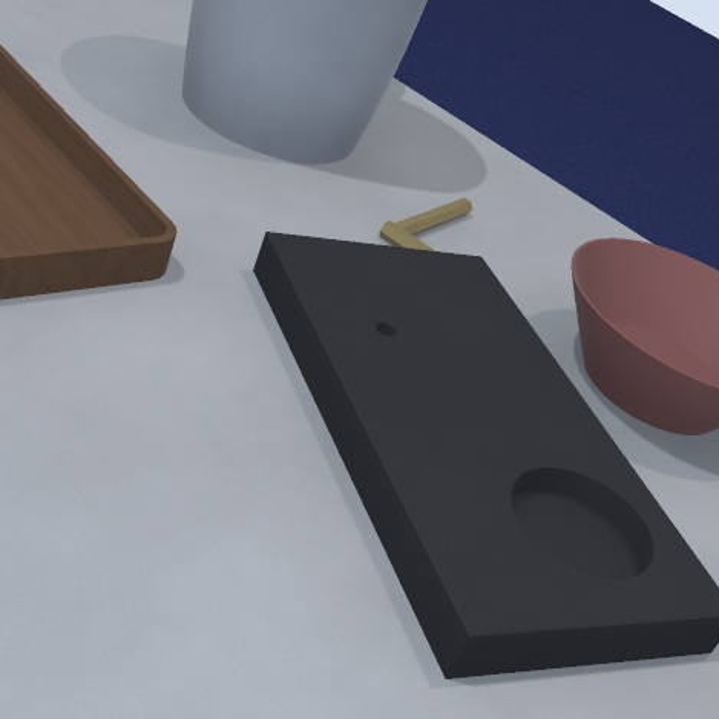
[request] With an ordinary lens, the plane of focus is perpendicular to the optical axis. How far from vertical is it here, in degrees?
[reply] 32
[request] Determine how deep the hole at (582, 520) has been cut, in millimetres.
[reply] 9
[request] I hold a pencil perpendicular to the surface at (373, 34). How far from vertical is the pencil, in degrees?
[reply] 87
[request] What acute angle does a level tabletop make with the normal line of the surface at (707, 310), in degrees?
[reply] 31
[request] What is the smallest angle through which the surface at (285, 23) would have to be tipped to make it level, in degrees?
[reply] 87
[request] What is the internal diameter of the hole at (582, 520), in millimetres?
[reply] 42
